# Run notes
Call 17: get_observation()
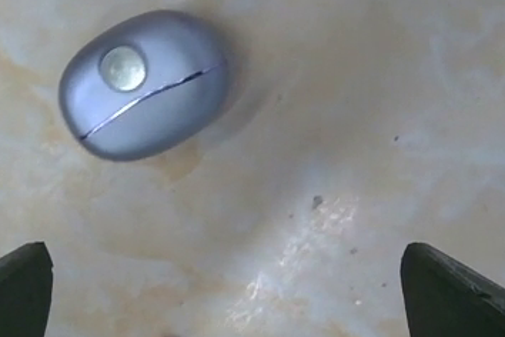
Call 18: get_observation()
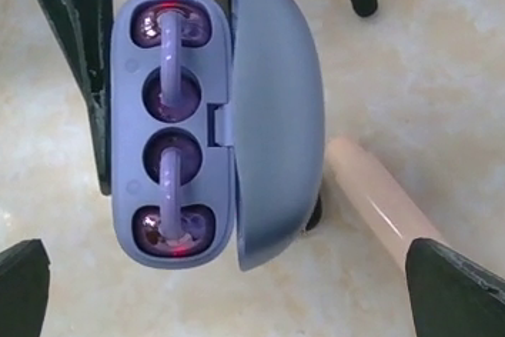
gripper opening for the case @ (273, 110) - 4.6 centimeters
